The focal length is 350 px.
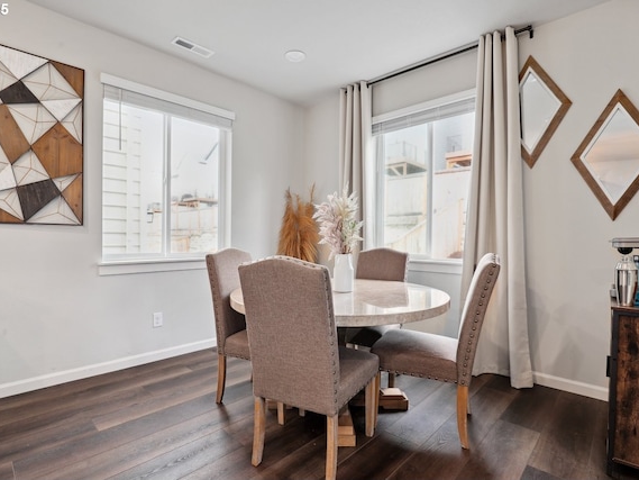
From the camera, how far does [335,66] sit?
3.32 metres

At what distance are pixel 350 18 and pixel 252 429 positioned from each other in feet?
9.28

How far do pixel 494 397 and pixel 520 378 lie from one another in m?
0.31

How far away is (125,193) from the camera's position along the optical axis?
9.66 feet

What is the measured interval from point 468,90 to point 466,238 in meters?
1.28

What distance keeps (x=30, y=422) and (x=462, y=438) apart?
2.45 m

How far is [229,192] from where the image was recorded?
3635 millimetres

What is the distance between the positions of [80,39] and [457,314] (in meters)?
3.77

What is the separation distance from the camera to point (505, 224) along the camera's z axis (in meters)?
2.71

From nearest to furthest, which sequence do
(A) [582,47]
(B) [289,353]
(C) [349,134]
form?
(B) [289,353] < (A) [582,47] < (C) [349,134]

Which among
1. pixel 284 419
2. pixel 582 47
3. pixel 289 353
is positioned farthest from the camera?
pixel 582 47

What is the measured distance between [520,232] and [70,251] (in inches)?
134

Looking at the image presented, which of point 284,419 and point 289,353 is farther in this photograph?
point 284,419

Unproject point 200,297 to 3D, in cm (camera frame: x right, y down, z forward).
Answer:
(-117, 56, 341)

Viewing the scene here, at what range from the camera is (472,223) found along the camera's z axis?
2.85m

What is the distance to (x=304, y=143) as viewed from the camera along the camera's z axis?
4397 millimetres

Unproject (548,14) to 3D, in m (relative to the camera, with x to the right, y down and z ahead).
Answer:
(1.64, -1.62, 2.51)

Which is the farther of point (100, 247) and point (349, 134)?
point (349, 134)

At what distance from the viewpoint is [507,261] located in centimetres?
269

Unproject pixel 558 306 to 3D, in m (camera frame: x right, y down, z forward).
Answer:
(1.77, 0.49, 2.59)

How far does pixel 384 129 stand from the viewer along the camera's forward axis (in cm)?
361

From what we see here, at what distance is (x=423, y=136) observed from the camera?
3.39 meters

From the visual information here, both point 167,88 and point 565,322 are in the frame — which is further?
point 167,88
